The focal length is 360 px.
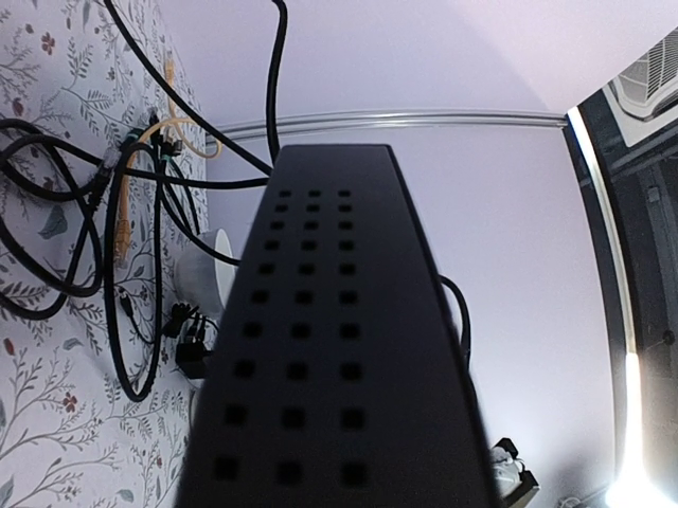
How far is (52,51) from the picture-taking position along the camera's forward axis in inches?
6.68

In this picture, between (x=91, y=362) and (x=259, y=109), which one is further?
(x=259, y=109)

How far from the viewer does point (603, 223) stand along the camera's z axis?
1.806 meters

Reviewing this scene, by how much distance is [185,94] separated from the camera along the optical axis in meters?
0.539

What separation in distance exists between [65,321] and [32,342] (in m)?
0.038

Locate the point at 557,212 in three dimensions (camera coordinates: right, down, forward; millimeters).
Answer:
(566, -94, 799)

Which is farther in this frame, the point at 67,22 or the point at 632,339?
the point at 632,339

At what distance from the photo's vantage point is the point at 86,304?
214 millimetres

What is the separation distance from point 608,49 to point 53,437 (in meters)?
0.974

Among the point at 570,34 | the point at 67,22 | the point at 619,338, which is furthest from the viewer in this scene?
the point at 619,338

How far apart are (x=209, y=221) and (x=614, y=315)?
224.3 centimetres

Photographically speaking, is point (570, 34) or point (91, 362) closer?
point (91, 362)

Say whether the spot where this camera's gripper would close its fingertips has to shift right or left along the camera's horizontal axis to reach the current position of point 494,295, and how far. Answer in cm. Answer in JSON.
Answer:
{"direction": "right", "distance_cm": 34.9}

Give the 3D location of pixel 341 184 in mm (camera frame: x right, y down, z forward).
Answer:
(1, -13, 71)

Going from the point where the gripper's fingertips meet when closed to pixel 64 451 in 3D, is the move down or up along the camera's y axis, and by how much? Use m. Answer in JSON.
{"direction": "down", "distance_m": 0.069}

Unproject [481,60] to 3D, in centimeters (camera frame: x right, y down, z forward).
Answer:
(28.5, -36.8, 60.3)

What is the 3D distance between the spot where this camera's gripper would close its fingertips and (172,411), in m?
0.322

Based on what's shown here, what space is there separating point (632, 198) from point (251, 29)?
2.448 metres

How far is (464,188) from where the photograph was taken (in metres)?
0.781

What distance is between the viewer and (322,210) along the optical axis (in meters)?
0.063

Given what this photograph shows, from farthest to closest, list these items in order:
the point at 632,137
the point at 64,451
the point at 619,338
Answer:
1. the point at 619,338
2. the point at 632,137
3. the point at 64,451

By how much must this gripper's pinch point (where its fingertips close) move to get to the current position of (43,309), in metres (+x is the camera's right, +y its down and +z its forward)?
(-0.174, -0.016, 0.071)

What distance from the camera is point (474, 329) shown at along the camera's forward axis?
0.720m

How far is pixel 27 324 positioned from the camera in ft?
0.479

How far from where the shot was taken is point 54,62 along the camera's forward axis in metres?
0.174

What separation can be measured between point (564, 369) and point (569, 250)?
0.299 m

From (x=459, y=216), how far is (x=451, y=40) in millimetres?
377
